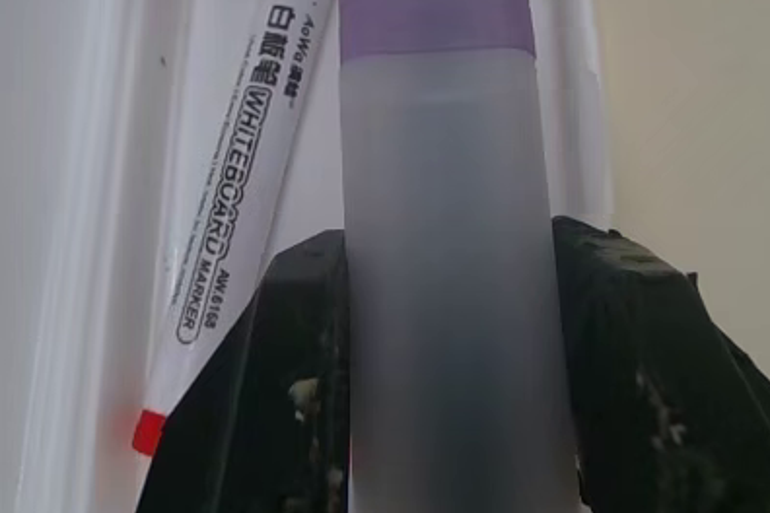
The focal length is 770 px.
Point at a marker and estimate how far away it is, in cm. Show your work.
Location: (224, 255)
Opposite edges: (219, 137), (288, 157)
Span in the image = sqrt((288 - 219)**2 + (157 - 137)**2) = 72 px
True span ~ 1.3 cm
Depth = focal length * true span / span in the image = 770 * 1.3 / 72 = 13.9 cm
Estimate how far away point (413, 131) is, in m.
0.09
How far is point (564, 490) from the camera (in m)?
0.08
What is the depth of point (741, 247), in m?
0.12
